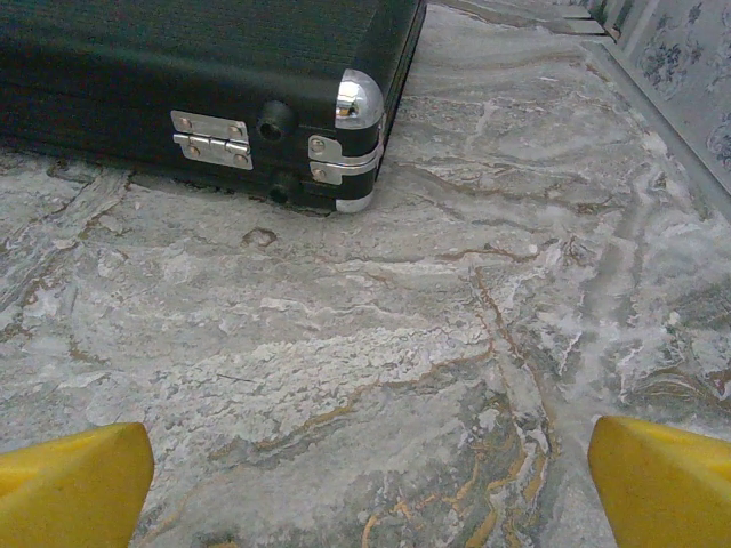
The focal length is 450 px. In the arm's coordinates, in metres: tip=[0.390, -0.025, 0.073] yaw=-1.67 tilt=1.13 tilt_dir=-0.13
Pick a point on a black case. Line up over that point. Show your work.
Black case: at (267, 97)
Going straight down, the gripper lands at: (362, 505)
Gap right in the image ≈ -0.036 m
Gap up in the image ≈ 0.122 m
Image right, in the arm's axes = (cos(yaw), sin(yaw)) = (cos(-1.67), sin(-1.67)) = (-0.099, -0.995)
Image up, in the arm's axes = (-sin(yaw), cos(yaw)) = (0.995, -0.099)
Move = gap right * image right + gap up * image up = -0.036 * (-0.099, -0.995) + 0.122 * (0.995, -0.099) = (0.125, 0.024) m
Target = tip + move = (0.390, -0.025) + (0.125, 0.024) = (0.515, -0.001) m
Length of the move = sqrt(0.125^2 + 0.024^2) = 0.127 m
Lined up before moving (within 0.02 m)? 0.127 >= 0.02, so no
